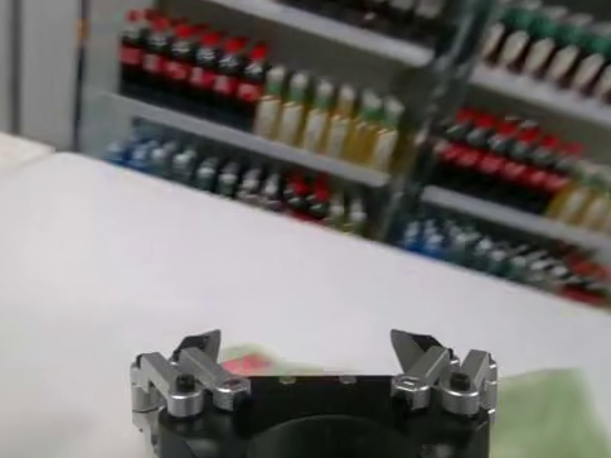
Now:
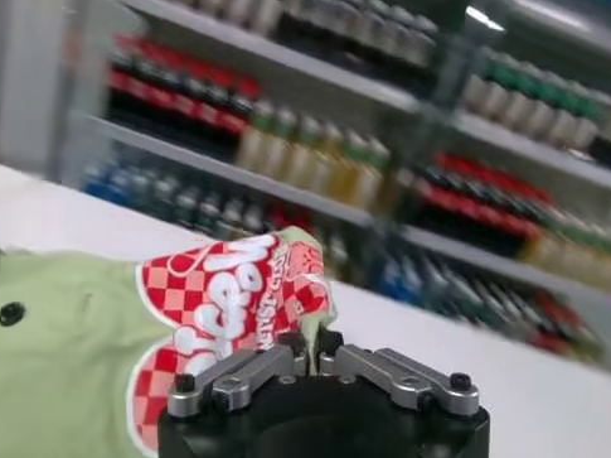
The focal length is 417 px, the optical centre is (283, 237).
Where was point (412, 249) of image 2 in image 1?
[433, 209]
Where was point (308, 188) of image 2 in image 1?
[325, 153]
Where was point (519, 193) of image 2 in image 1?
[543, 147]
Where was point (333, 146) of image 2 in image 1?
[347, 109]
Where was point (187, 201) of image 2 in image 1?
[204, 171]
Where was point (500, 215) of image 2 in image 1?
[523, 170]
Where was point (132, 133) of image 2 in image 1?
[149, 107]
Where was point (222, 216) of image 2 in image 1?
[240, 185]
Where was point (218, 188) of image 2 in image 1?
[237, 158]
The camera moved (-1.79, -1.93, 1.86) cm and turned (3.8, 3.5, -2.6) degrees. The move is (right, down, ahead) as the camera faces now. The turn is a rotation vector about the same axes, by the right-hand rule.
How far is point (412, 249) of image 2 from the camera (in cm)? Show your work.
Match in image 1: (433, 209)
Lens distortion: small
Without the rotation = (433, 209) rotated by (-3.8, -3.5, 2.6) degrees = (405, 243)
Disparity in x = 405 - 412 = -7 px, too small to triangulate
Depth ≈ 153.9 cm
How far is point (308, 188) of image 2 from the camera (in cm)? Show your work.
Match in image 1: (325, 153)
Lens distortion: small
Without the rotation = (325, 153) rotated by (-3.8, -3.5, 2.6) degrees = (302, 183)
Disparity in x = 302 - 308 = -6 px, too small to triangulate
Depth ≈ 127.4 cm
